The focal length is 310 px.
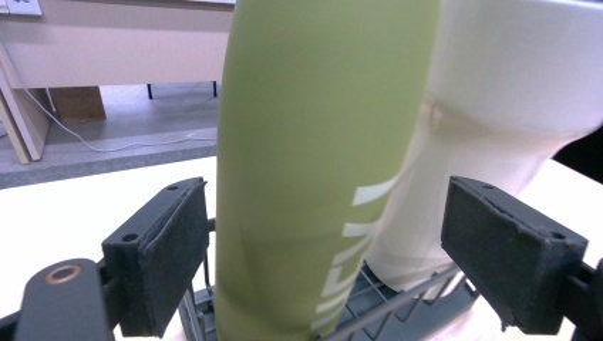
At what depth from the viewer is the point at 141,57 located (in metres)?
1.365

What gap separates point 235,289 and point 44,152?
1.764m

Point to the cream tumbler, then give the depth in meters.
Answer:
(499,107), 0.135 meters

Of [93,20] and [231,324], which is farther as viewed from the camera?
[93,20]

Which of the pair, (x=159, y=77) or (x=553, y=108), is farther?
(x=159, y=77)

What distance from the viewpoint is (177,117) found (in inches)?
74.13

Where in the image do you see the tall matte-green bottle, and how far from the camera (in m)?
(320,162), 0.088 m

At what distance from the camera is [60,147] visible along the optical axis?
4.887ft

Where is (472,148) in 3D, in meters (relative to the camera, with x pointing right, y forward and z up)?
(0.085, 0.153, 0.011)

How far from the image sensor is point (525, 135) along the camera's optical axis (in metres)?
0.140

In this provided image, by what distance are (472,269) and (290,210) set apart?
54 mm

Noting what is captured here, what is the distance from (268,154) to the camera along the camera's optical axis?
0.090 metres

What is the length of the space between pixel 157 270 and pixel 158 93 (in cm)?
236.0

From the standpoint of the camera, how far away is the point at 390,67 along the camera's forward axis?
8.1 centimetres

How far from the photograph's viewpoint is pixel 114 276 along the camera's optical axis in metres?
0.065

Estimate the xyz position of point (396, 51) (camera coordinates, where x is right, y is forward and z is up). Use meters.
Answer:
(0.025, 0.080, 0.031)

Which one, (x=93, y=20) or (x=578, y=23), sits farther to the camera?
(x=93, y=20)

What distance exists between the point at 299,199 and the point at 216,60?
5.343ft

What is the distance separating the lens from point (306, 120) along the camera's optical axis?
0.273ft
